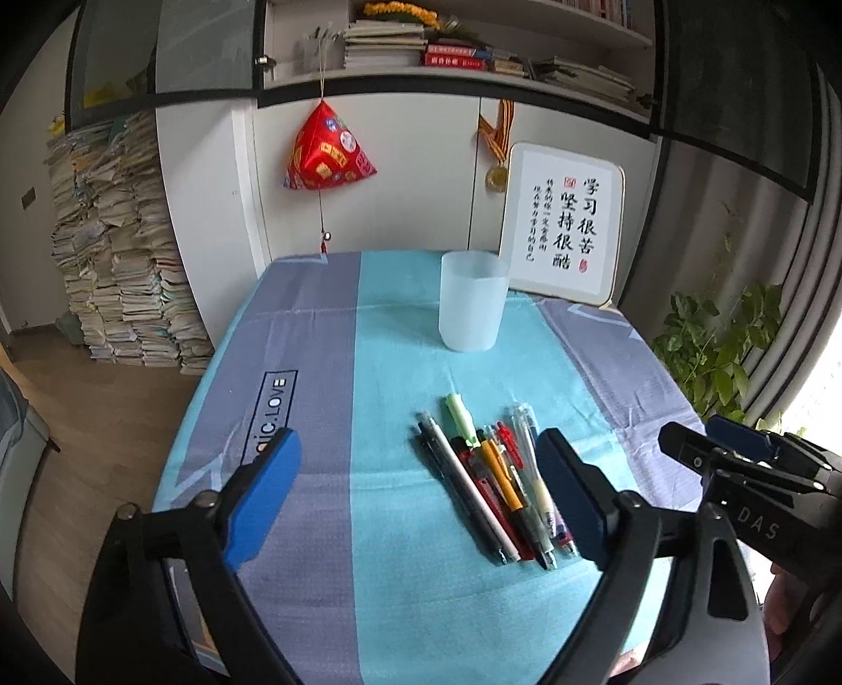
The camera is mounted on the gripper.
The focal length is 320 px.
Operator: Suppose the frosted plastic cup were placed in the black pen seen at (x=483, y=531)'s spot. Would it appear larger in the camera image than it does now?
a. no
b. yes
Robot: b
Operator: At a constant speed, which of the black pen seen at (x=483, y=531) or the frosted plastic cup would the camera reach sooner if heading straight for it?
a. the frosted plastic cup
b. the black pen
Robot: b
